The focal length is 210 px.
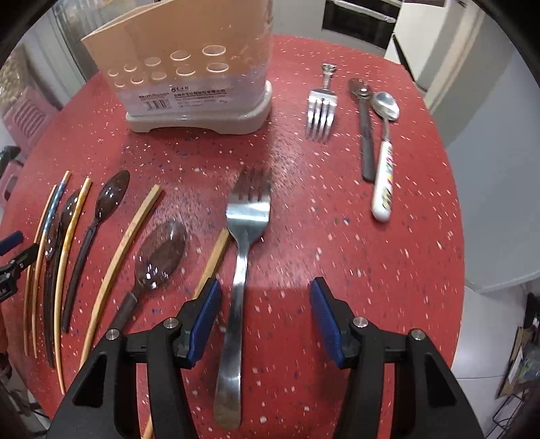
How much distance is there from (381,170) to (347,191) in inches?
1.45

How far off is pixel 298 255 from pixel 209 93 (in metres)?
0.138

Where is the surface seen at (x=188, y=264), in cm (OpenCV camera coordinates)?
(-5.1, 2.3, 13.2)

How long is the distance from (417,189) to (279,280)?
0.495 feet

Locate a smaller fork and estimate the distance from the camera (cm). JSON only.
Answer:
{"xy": [321, 108], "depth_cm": 16.3}

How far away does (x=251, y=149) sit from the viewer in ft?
0.537

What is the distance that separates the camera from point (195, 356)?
0.213 ft

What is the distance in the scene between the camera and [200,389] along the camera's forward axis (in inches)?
4.04

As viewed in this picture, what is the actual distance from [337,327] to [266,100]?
0.177m

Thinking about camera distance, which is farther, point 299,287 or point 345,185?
point 345,185

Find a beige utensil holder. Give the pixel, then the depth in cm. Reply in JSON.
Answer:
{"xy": [189, 71], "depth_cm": 10.9}

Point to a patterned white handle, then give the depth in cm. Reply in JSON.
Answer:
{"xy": [385, 159], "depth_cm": 14.7}

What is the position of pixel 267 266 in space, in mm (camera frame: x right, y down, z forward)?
(2, 23, 131)

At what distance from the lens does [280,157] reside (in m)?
0.160

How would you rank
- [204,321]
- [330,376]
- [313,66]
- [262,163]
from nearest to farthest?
1. [204,321]
2. [330,376]
3. [262,163]
4. [313,66]

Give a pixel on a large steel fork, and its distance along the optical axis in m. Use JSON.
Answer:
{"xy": [245, 257], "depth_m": 0.129}

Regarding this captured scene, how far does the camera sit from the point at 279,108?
18.3cm

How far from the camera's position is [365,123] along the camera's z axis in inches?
6.70

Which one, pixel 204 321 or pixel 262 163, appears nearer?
pixel 204 321

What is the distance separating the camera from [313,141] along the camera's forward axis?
0.546ft

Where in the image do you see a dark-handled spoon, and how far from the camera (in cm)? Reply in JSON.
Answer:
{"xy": [365, 128], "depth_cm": 16.8}

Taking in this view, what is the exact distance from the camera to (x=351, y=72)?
223mm
